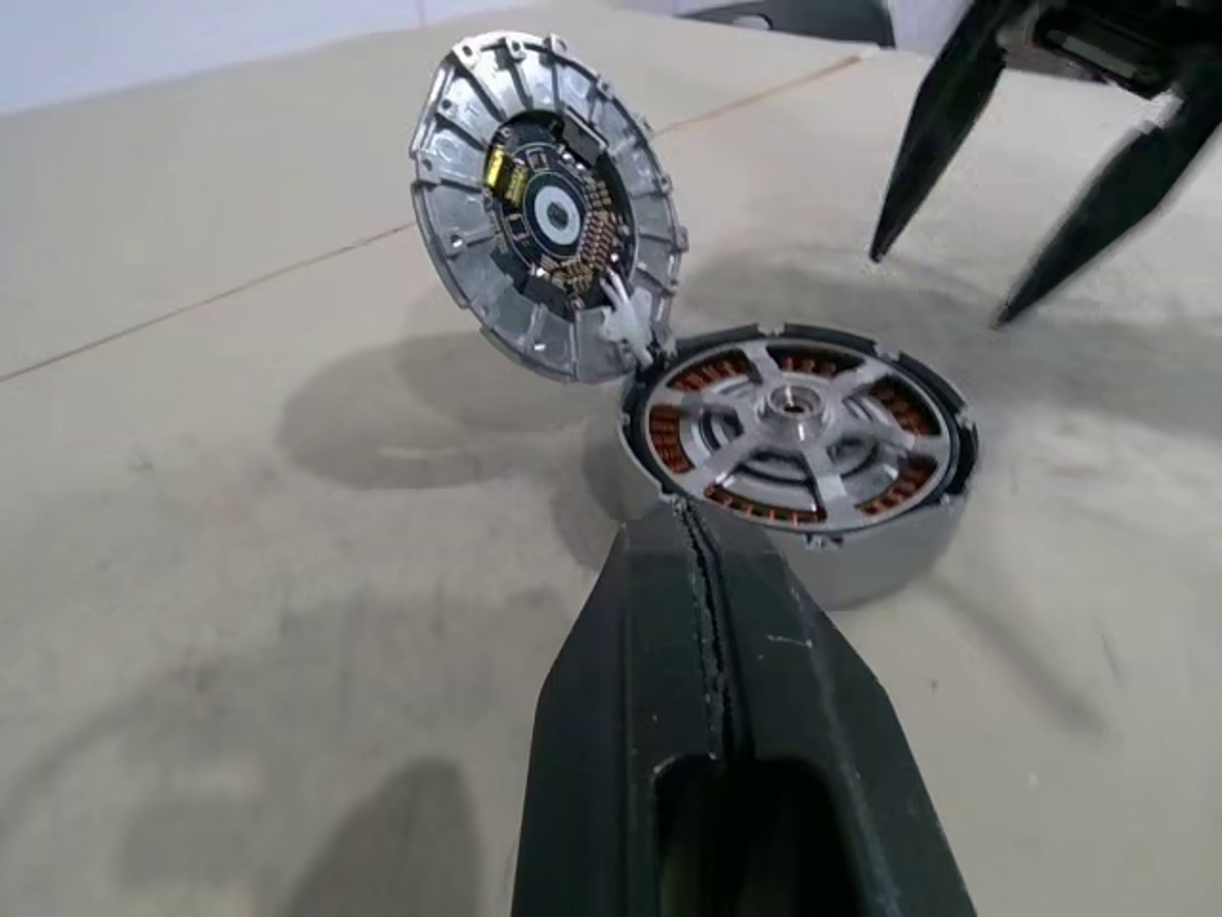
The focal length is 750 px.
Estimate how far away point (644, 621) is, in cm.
6.9
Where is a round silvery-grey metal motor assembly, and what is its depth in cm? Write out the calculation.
Location: (825, 438)
Edges: (421, 122), (923, 568)
Span in the image = sqrt((923 - 421)^2 + (568 - 122)^2) = 672 px
Real span ≈ 15.9 cm
Depth = focal length * real span / span in the image = 750 * 15.9 / 672 = 17.7 cm
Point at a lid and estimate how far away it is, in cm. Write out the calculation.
Location: (541, 191)
Edges: (478, 38), (613, 376)
Span in the image = sqrt((613 - 478)^2 + (376 - 38)^2) = 364 px
Real span ≈ 8.9 cm
Depth = focal length * real span / span in the image = 750 * 8.9 / 364 = 18.3 cm
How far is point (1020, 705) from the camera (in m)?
0.164
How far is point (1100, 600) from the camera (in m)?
0.187
